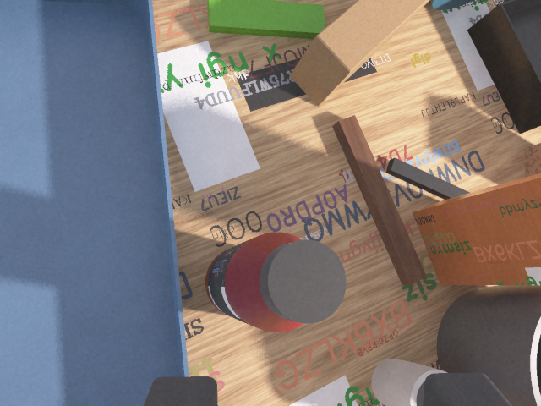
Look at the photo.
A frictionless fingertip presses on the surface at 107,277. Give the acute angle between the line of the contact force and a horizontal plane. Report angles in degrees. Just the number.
90
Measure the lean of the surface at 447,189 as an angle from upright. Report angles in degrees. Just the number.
89
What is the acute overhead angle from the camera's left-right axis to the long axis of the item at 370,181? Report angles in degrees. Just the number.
66
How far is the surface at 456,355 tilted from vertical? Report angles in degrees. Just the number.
6
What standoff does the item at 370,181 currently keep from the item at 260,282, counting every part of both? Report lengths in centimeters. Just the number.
8.3
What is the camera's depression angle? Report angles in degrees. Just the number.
72
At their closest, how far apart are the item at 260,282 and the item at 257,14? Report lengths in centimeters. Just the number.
15.0
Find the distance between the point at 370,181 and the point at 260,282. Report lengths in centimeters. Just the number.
16.5
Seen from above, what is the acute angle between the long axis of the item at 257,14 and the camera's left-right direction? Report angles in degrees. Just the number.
5
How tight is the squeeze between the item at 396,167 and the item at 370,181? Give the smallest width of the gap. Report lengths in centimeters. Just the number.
1.1
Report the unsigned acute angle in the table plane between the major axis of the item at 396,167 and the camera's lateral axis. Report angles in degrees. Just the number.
20
